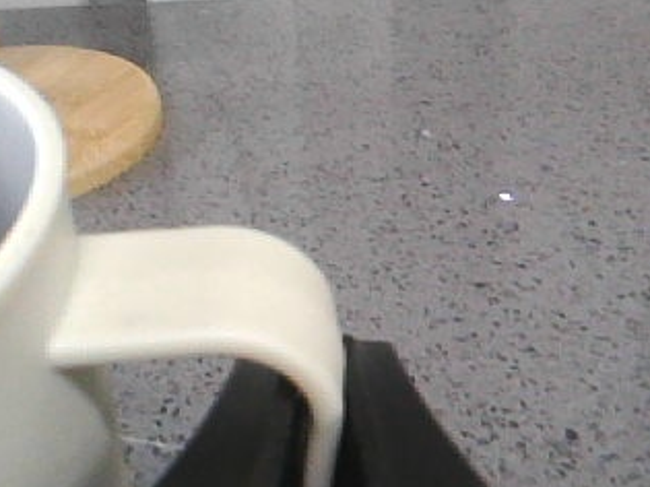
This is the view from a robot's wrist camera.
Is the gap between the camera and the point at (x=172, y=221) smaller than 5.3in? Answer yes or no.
No.
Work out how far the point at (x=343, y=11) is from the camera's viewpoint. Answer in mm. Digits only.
470
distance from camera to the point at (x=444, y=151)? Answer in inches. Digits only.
13.7
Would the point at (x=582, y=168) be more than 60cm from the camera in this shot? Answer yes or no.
No.
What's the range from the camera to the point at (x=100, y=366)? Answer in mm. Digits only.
105
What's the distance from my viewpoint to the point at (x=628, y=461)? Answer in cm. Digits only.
22.2
